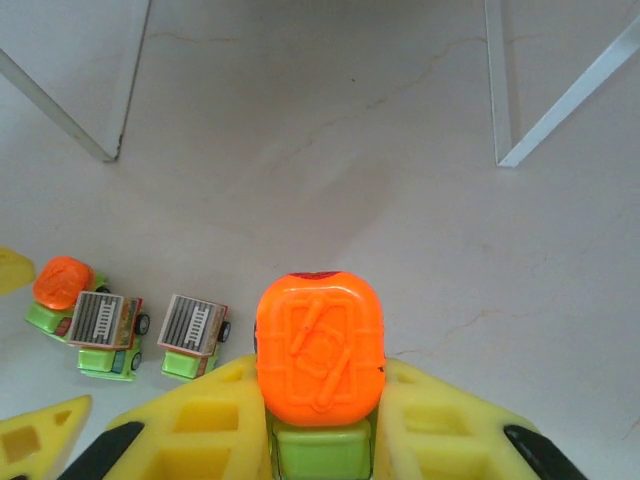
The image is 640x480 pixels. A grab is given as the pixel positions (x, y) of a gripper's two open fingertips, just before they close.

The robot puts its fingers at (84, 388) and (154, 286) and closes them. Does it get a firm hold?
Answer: Yes

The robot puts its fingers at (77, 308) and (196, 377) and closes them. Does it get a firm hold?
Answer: No

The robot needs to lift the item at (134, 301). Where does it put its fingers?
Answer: [[99, 390], [137, 284]]

